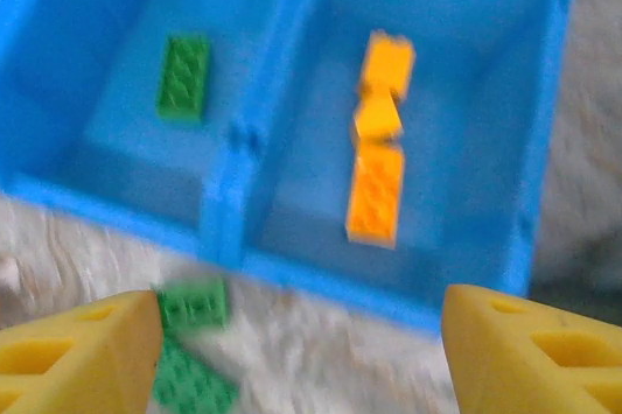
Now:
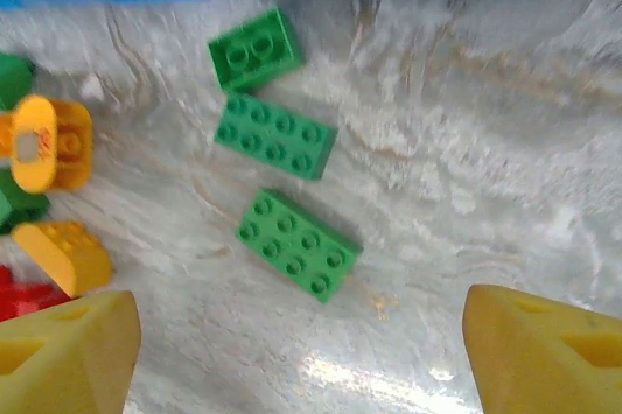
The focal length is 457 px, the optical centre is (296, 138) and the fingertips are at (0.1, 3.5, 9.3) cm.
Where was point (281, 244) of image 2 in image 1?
out of view
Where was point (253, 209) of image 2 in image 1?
out of view
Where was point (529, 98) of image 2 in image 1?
[390, 403]
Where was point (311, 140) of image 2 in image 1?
[221, 405]
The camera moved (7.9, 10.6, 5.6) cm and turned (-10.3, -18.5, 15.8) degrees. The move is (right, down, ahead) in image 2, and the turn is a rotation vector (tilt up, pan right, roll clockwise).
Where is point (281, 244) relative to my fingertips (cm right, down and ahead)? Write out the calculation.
In image 1: out of view, so can't triangulate
Depth ≈ 24.4 cm
Right of the camera = (x − centre x) × depth ÷ focal length = (281 − 296) × 24.4 ÷ 457 = -0.8 cm
Down from the camera = (y − centre y) × depth ÷ focal length = (244 − 138) × 24.4 ÷ 457 = 5.7 cm
Offset = (right, down, depth) − fingertips = (-0.8, 5.7, 24.4) − (0.1, 3.5, 9.3) = (-0.9, 2.2, 15.1) cm
Is that point where the fingertips would close? no
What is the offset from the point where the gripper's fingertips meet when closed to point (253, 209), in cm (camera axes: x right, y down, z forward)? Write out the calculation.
In image 1: out of view, so can't triangulate
Depth ≈ 24.8 cm
Right of the camera = (x − centre x) × depth ÷ focal length = (253 − 296) × 24.8 ÷ 457 = -2.3 cm
Down from the camera = (y − centre y) × depth ÷ focal length = (209 − 138) × 24.8 ÷ 457 = 3.9 cm
Offset = (right, down, depth) − fingertips = (-2.3, 3.9, 24.8) − (0.1, 3.5, 9.3) = (-2.4, 0.4, 15.5) cm
Is that point where the fingertips would close? no
